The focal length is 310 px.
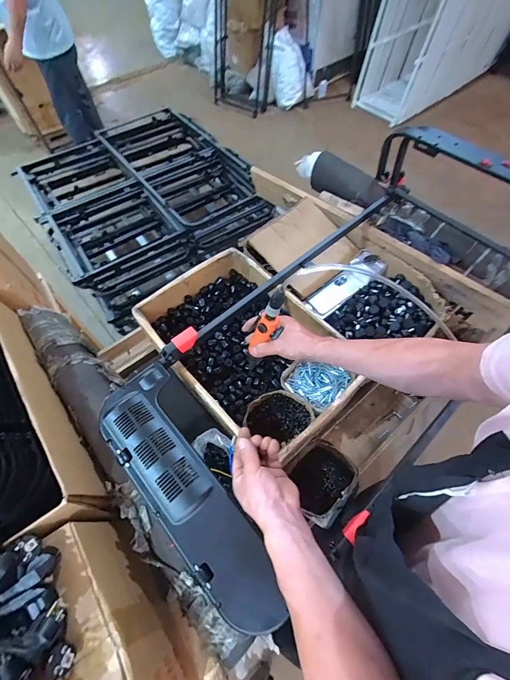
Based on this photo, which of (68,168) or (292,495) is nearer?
(292,495)

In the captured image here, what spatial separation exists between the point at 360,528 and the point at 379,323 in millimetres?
542

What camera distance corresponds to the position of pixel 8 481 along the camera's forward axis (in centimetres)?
50.5

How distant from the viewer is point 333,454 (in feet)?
2.512

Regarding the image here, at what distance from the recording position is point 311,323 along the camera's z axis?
791 mm

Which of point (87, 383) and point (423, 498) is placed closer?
point (423, 498)

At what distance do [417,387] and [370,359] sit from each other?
8.5 centimetres

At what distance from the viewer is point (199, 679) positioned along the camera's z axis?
59.7 cm

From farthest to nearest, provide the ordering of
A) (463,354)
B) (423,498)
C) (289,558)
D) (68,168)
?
(68,168), (463,354), (289,558), (423,498)

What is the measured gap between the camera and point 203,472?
55.7 cm

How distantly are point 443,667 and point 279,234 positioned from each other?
3.239 feet

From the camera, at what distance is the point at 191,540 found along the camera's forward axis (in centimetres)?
50.7

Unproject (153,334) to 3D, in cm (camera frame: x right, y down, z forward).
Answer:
(-24.7, -1.3, 76.1)

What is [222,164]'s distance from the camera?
1.870 m

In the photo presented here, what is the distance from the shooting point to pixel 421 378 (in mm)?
497

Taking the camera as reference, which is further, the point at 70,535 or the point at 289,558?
the point at 70,535

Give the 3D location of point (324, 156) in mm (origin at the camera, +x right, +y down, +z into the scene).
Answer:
(237, -626, 1067)

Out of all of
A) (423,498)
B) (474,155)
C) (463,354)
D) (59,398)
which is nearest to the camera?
(423,498)

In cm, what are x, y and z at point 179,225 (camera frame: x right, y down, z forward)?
(-35.7, -54.1, 148.1)

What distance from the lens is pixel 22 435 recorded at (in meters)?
0.561

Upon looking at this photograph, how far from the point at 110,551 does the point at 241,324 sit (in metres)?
0.573

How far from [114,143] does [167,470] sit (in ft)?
7.470

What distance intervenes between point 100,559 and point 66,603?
6.5cm
